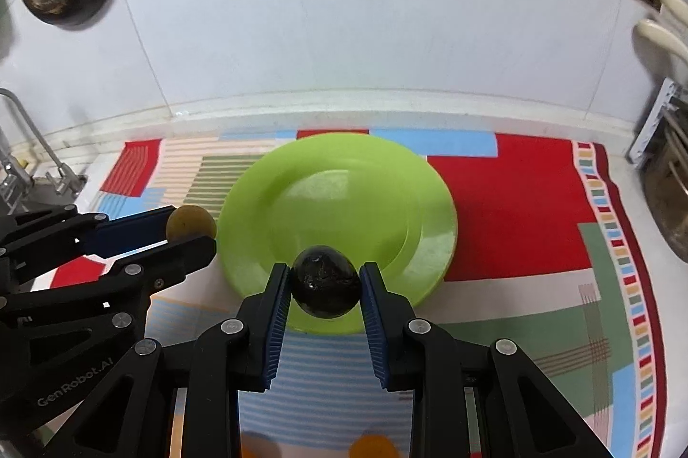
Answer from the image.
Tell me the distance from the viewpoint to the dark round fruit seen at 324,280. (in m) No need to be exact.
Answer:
~0.10 metres
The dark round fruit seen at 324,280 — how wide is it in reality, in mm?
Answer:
~27 millimetres
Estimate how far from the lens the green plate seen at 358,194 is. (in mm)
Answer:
~289 millimetres
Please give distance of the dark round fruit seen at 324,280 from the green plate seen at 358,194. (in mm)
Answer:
~196 millimetres
